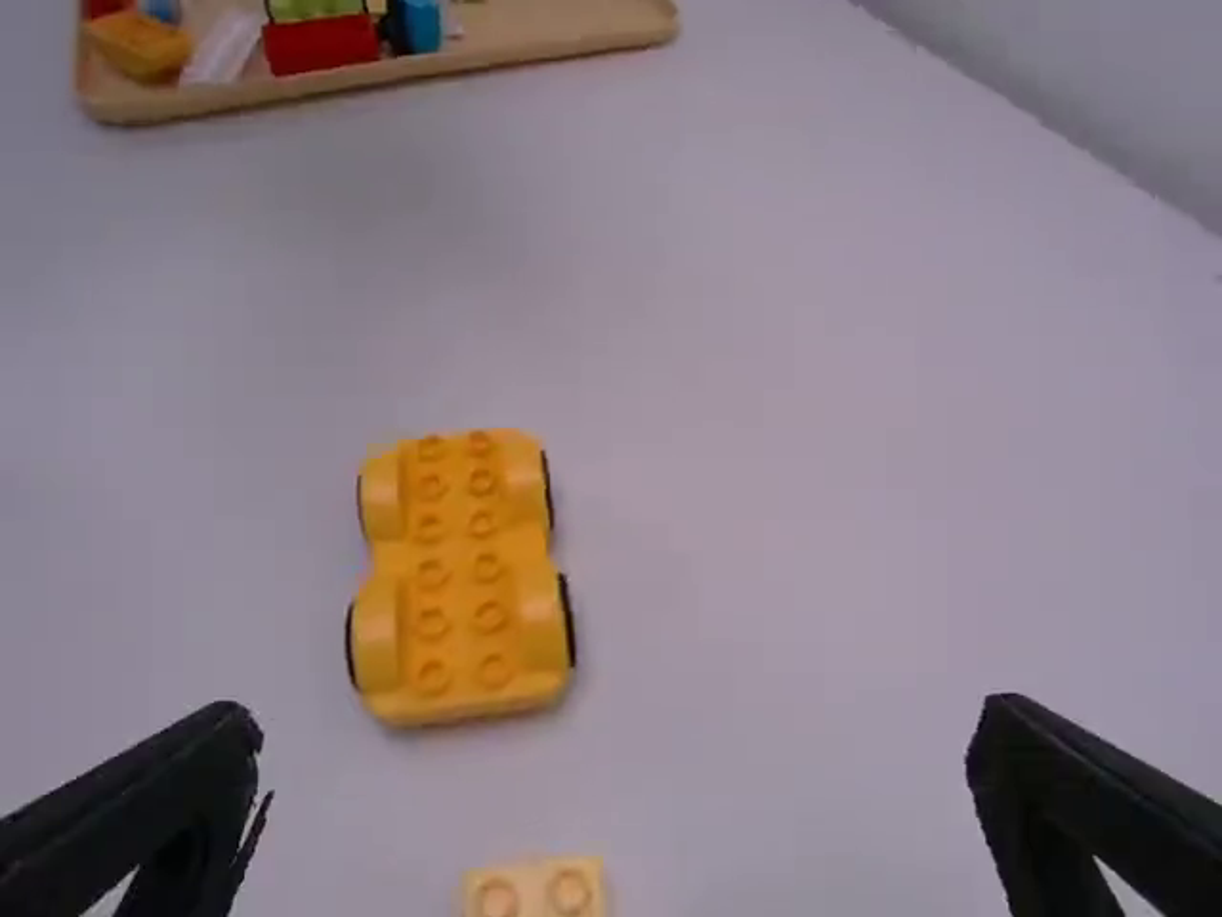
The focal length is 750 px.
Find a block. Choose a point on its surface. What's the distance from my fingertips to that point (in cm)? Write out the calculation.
Where the fingertips would meet: pixel (618, 742), depth ≈ 9.5 cm
Block: pixel (537, 889), depth ≈ 17.0 cm
Forward = object depth − fingertip depth = 17.0 − 9.5 = 7.5 cm
Right of the fingertips ≈ -1.8 cm
Down from the fingertips ≈ 6.1 cm
Total distance = √(forward² + right² + down²) = √(7.5² + (-1.8)² + 6.1²) = 9.8 cm
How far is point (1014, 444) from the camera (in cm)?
28.4
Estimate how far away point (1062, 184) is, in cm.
40.6
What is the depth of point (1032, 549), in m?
0.25
